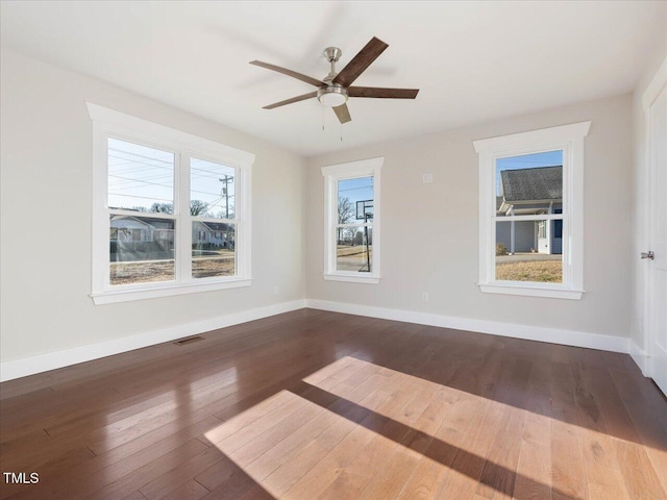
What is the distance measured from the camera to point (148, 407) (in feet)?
7.04

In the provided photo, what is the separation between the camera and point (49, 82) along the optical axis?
9.03 ft

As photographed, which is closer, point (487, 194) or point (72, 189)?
point (72, 189)

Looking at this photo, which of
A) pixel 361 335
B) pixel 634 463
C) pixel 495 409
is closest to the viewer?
pixel 634 463

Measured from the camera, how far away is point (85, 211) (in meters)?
2.96

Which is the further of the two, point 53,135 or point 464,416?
point 53,135

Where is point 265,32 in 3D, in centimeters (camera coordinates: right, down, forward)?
(-51, -163, 234)

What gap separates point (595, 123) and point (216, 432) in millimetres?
4524

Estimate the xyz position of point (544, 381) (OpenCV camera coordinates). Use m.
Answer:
(1.73, 1.08, 2.56)

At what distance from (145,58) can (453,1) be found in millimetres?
2479

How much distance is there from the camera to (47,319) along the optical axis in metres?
2.73

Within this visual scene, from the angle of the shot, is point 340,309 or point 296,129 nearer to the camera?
point 296,129

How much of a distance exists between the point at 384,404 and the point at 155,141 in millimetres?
3546

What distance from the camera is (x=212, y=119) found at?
3.95 metres

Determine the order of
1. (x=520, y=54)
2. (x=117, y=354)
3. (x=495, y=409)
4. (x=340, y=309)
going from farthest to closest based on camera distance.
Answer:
(x=340, y=309)
(x=117, y=354)
(x=520, y=54)
(x=495, y=409)

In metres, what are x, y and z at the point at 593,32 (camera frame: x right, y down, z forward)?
(1.92, -1.61, 2.31)

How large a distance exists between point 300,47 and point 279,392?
2.71m

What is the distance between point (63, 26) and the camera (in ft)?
7.50

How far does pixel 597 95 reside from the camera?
3.25 m

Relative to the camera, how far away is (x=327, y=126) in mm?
4133

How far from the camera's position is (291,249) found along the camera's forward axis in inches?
210

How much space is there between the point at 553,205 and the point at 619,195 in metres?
0.57

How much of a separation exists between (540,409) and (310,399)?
158 centimetres
